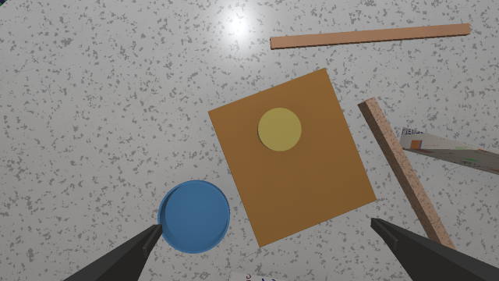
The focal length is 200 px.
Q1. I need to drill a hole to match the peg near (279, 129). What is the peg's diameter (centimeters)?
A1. 3.5

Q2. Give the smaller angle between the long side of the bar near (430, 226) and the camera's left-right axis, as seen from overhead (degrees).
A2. 62

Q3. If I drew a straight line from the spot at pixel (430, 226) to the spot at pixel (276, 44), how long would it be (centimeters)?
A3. 21.7

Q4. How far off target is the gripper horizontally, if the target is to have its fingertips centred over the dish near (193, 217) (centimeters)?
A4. 5.9

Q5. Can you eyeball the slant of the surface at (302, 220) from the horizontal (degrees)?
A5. 0

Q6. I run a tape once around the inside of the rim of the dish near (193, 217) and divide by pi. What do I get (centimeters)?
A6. 5.8

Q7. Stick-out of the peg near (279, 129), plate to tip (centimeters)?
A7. 1.2

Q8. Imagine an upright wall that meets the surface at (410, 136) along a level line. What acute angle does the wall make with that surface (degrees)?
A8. 0

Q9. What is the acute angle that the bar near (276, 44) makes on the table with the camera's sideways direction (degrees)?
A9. 5

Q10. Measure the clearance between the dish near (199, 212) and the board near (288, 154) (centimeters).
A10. 1.3

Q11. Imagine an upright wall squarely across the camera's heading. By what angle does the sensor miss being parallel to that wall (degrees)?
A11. 88

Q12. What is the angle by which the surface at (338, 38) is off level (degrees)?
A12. 1

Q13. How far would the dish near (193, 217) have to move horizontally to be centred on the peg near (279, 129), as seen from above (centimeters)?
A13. 10.3

